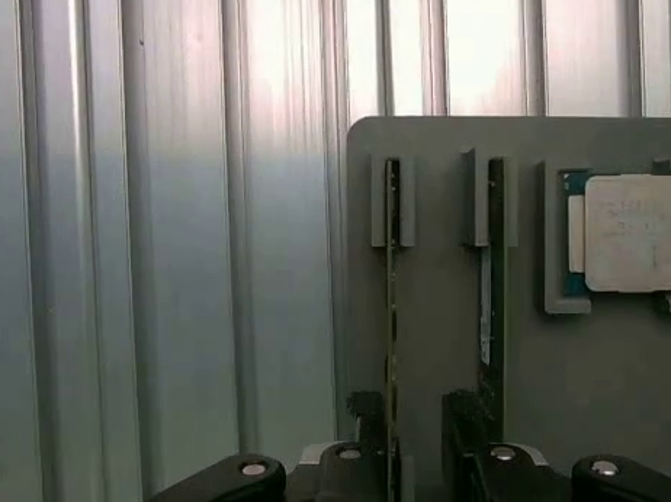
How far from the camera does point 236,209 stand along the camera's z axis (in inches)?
9.12

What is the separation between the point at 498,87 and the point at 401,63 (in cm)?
4.0

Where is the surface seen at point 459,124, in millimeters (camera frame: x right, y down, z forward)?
(48, -49, 217)

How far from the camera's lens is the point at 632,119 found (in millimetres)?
213

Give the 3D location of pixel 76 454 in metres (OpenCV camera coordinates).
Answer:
(-0.103, 0.081, 0.238)

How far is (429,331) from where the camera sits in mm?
220

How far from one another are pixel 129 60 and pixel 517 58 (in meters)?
0.156

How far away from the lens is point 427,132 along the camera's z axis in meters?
0.218

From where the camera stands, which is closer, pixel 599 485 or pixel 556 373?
pixel 599 485

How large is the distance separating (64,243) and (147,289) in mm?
38

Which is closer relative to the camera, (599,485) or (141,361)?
(599,485)

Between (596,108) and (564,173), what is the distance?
38 millimetres

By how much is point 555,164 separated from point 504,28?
0.061m

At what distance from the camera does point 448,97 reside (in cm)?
22.3

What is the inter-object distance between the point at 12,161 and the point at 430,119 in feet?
0.544

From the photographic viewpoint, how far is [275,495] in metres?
0.100

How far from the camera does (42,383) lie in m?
0.237

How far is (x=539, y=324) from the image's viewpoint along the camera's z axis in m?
0.217

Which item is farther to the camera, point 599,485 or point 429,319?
point 429,319

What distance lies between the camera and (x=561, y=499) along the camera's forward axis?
87 mm

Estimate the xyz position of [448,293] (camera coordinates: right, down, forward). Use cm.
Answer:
(4.4, 1.6, 21.9)
